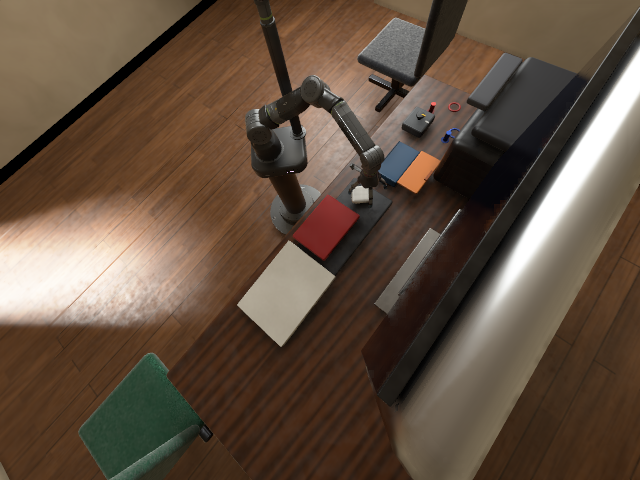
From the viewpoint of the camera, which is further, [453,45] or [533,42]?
[453,45]

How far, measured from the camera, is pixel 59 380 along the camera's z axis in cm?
194.0

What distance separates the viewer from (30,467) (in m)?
1.77

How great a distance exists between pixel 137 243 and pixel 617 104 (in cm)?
279.7

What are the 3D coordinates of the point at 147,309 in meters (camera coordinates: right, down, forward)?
(-1.407, 0.567, 2.037)

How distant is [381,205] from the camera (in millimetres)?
1224

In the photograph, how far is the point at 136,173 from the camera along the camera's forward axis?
2.49 metres

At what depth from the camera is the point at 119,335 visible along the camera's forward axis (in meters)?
2.00

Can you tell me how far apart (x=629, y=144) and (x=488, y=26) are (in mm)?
3051

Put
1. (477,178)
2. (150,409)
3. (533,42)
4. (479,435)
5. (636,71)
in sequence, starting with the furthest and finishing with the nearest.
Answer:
(533,42)
(150,409)
(477,178)
(636,71)
(479,435)

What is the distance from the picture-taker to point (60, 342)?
2.03 m

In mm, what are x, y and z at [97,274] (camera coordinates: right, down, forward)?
(-1950, 302, 2188)

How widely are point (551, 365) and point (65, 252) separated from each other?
12.976ft

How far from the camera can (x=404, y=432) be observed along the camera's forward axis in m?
0.26

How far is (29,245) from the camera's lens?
93.14 inches

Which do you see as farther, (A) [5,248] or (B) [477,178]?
(A) [5,248]

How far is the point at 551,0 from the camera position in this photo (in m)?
1.99

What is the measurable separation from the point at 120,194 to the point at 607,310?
404.2 centimetres

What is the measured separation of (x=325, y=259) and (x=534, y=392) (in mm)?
1645

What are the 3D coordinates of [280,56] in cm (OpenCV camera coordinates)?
(-15.0, -69.8, 95.0)

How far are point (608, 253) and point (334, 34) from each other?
10.509 ft

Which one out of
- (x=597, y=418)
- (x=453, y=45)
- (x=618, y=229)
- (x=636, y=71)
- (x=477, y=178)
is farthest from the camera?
(x=453, y=45)

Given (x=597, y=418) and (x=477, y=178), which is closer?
(x=477, y=178)
